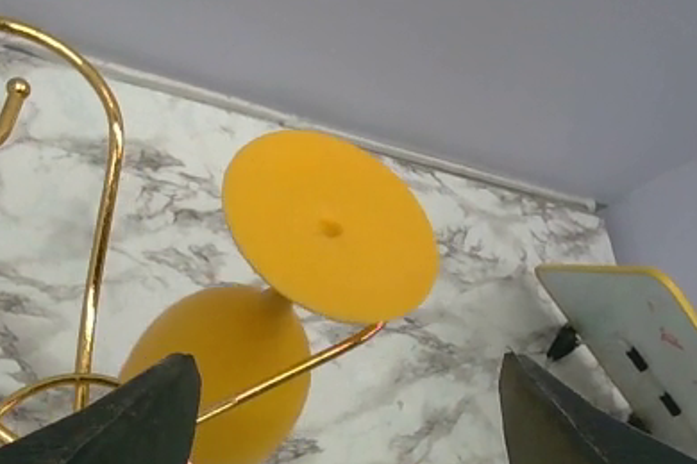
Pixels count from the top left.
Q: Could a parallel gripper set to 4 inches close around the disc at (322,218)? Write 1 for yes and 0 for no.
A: 1
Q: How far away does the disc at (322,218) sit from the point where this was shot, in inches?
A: around 8.5 inches
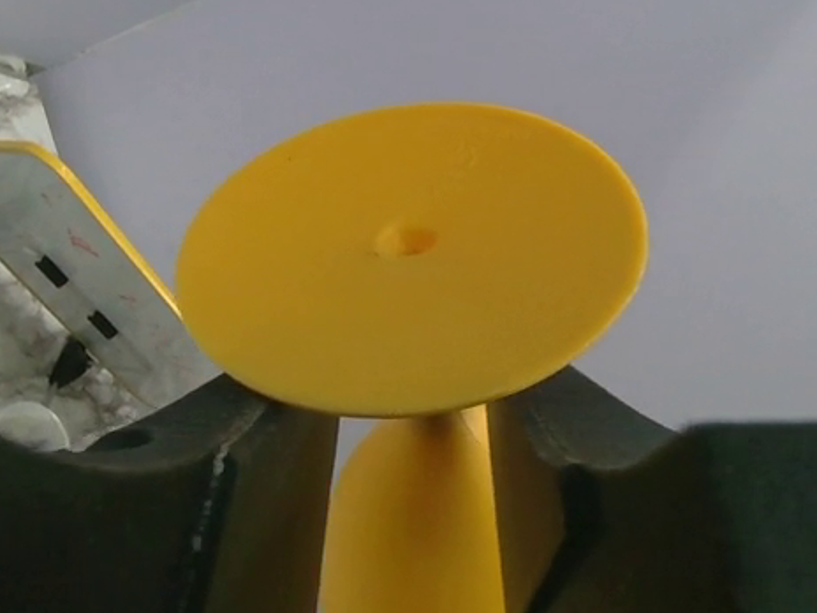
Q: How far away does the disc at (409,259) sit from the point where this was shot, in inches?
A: around 4.0 inches
